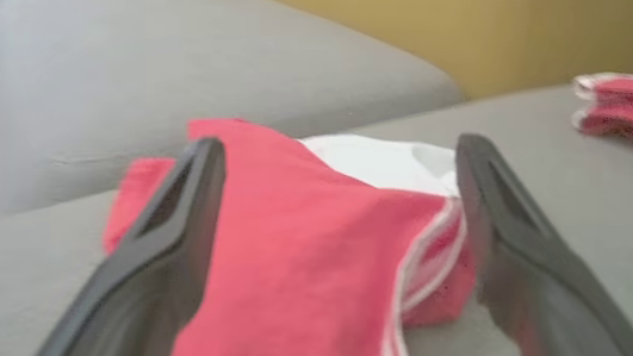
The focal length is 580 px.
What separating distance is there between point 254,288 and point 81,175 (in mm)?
395

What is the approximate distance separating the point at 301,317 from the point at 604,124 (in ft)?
1.218

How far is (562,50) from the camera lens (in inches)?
29.99

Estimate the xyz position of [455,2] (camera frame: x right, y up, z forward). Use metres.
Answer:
(0.203, 0.254, 0.816)

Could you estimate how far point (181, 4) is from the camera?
1086mm

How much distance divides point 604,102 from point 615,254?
19.3 centimetres

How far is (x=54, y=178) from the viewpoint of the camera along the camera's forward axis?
22.61 inches

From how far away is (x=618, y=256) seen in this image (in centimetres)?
32.9

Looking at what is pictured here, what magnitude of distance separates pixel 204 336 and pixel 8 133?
21.59 inches

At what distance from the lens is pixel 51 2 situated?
112.8cm

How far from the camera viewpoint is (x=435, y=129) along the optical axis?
514mm

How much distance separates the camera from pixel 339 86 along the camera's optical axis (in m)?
0.712

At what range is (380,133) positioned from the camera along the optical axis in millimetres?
513

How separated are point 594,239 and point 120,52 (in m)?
0.653

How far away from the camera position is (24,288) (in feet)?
1.039

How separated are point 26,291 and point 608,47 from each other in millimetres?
784

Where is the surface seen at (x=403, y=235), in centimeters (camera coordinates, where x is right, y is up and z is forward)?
(4.1, -2.7, 28.0)

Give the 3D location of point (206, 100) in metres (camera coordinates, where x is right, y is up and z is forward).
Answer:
(-0.123, 0.088, 0.657)
